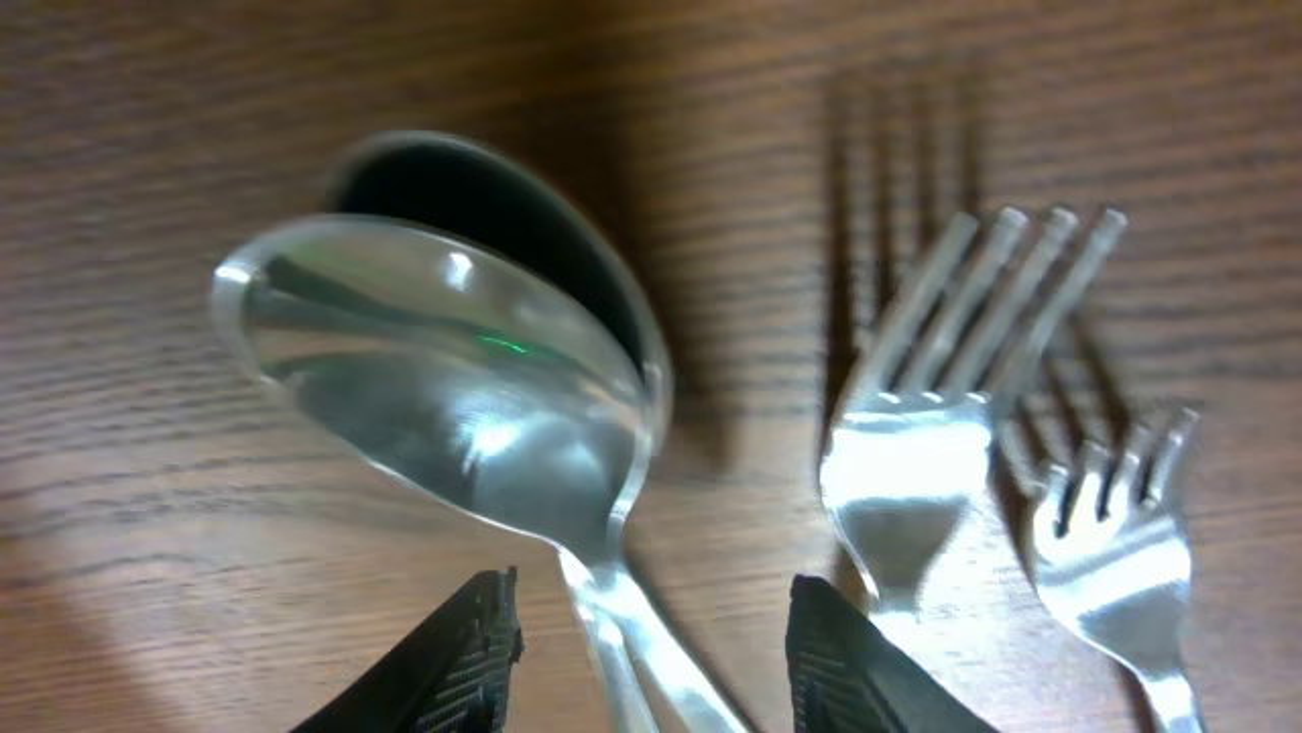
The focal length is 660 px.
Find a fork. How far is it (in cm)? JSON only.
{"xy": [1105, 548], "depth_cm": 11.4}
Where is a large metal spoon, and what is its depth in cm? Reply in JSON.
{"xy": [418, 345], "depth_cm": 8.4}
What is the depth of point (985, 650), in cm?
13.0
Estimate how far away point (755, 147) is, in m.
0.089
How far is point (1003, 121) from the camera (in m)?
0.087
